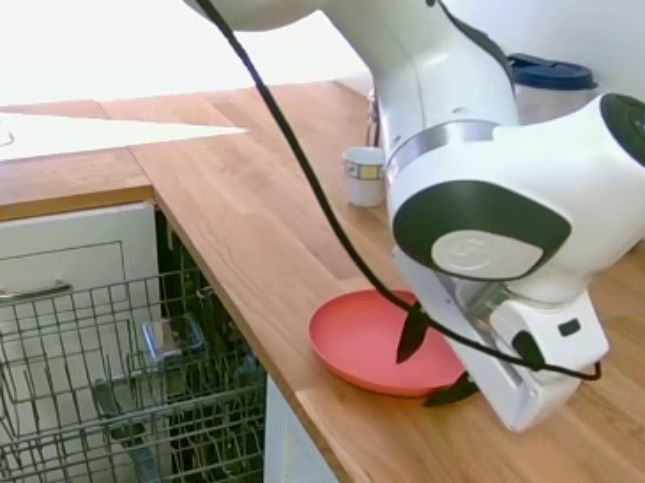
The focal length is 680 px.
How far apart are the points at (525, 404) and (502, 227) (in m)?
0.193
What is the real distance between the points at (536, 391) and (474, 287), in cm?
9.3
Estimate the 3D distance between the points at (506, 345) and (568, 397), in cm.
6.5
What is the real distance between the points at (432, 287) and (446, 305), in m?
0.021
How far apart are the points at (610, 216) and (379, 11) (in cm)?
19.2
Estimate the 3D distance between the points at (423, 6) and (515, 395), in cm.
30.8
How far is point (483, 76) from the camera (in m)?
0.455
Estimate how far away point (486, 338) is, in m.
0.569
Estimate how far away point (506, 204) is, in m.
0.409
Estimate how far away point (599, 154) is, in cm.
40.0
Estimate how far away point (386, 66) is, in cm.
47.1
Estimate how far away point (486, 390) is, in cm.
58.3
